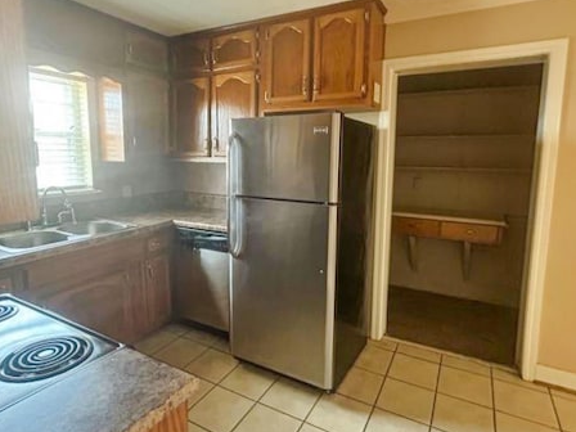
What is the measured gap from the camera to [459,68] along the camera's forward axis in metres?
2.24

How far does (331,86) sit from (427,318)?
2095 millimetres

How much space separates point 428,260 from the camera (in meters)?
3.54

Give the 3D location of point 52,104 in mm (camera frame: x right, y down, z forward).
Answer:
(-1636, -778, 2359)

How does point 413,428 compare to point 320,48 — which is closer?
point 413,428

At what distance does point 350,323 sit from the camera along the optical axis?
7.41ft

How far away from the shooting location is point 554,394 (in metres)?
2.16

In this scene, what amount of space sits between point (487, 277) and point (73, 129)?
372 cm

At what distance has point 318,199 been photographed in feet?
6.34

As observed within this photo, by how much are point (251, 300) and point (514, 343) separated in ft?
6.47

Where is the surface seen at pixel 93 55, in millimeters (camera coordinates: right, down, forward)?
(-1362, -1125, 2364)

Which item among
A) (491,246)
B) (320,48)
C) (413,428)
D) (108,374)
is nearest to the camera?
(108,374)

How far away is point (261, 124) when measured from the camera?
2037 mm

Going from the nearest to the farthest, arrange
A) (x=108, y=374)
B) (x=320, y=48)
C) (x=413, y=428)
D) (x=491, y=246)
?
(x=108, y=374)
(x=413, y=428)
(x=320, y=48)
(x=491, y=246)

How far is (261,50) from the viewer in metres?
2.46

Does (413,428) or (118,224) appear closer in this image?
(413,428)

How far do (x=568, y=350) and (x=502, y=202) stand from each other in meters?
1.40

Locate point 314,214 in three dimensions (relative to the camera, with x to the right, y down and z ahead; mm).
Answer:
(145, -18, 1954)

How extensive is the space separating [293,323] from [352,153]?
1.07 meters

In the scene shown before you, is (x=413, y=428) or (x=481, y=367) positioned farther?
(x=481, y=367)

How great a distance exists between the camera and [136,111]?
2730 millimetres

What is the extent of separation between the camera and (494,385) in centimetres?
222

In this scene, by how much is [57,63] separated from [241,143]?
133 cm
